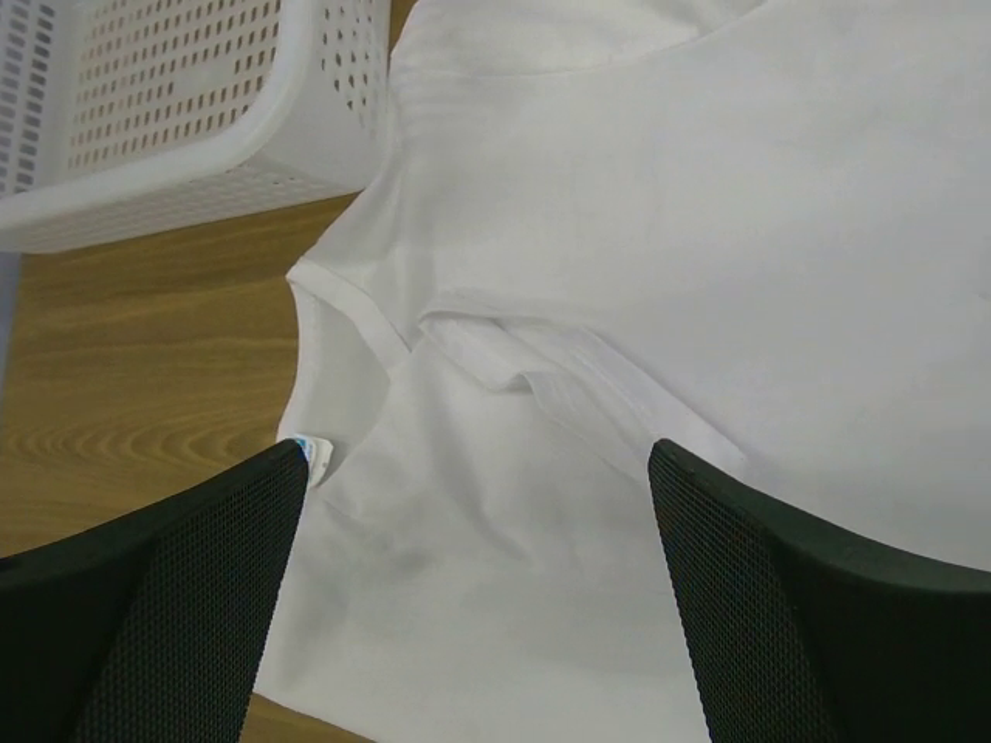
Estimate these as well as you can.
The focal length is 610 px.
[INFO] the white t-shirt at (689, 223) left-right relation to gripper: right
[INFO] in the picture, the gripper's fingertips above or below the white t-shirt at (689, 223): below
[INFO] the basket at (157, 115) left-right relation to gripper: left
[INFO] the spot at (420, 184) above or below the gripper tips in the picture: above
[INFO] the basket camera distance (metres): 0.386
